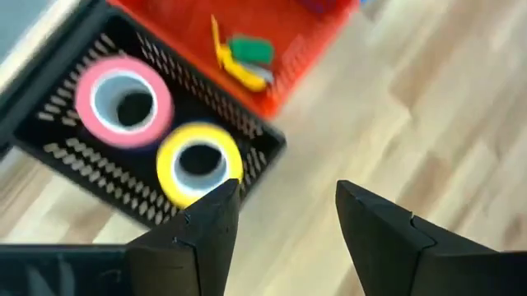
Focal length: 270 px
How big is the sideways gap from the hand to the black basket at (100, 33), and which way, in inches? left by 4.8 in
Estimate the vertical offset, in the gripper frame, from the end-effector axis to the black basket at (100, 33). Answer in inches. up by 2.7 in
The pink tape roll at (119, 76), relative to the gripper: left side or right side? left
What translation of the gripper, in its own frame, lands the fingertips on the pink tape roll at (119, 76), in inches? left by 4.3 in; up by 1.6 in; forward by 3.6 in
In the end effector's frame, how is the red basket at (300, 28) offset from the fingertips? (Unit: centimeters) right by 2.2 cm; up by 7.8 cm; forward by 17.2 cm
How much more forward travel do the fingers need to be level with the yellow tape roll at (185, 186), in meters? around 0.076 m
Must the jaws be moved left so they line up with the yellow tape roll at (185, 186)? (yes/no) yes
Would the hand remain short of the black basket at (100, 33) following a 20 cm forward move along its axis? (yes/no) no
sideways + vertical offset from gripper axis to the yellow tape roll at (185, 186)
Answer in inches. left by 2.7 in; down by 1.4 in
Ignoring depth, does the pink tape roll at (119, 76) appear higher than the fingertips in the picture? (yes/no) yes
